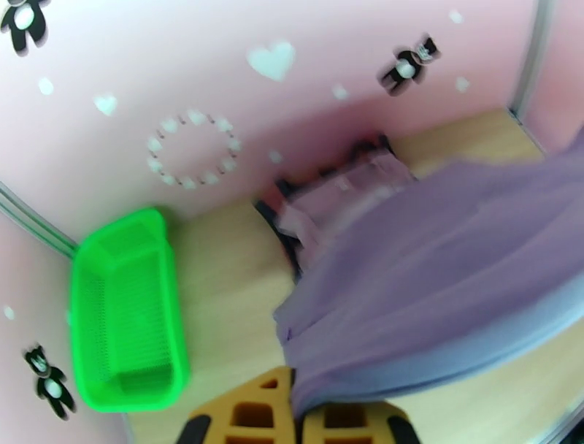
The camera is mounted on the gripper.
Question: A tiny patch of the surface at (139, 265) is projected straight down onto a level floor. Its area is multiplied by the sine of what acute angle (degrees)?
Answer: about 88°

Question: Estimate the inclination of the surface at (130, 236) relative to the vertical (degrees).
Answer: about 10°

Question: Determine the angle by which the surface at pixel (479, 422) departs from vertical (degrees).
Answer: about 90°

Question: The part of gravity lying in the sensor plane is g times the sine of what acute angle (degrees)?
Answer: about 31°

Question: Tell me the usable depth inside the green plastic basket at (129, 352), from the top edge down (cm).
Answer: about 8.9 cm

